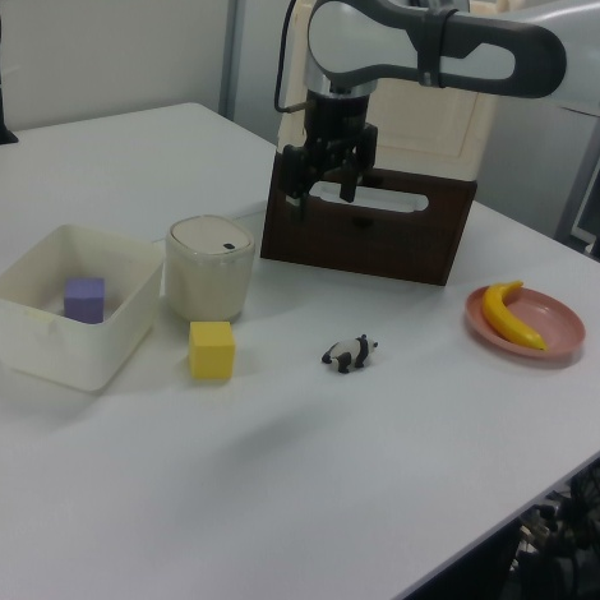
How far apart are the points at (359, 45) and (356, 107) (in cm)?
18.6
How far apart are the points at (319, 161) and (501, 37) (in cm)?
33.5
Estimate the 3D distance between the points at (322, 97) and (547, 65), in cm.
33.3
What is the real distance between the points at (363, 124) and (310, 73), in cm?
9.1
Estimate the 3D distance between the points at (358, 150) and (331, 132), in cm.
11.1
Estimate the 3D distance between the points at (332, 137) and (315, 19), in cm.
19.7
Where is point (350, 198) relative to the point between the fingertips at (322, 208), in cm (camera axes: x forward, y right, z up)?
1.4, 3.9, 1.5
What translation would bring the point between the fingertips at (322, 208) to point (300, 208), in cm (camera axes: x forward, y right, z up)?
-4.2, -3.3, -0.5
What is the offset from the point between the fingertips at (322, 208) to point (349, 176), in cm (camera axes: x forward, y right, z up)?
0.2, 3.6, 4.2
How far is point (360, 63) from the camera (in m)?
0.733
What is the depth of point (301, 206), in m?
0.977
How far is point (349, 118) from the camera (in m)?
0.910
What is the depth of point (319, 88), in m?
0.892
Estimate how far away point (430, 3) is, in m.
0.753
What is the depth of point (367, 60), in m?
0.728
